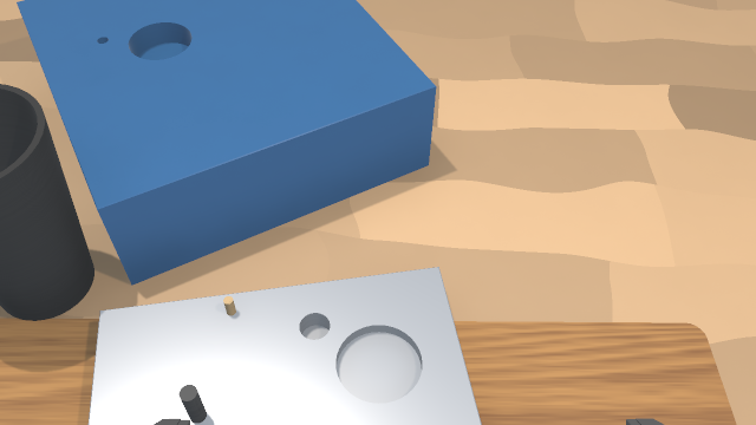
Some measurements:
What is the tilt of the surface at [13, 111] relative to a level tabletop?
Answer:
84 degrees
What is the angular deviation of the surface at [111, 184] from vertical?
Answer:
90 degrees
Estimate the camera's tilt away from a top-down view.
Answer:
40 degrees
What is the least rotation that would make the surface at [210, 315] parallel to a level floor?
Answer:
0 degrees
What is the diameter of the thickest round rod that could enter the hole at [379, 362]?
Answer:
4 cm
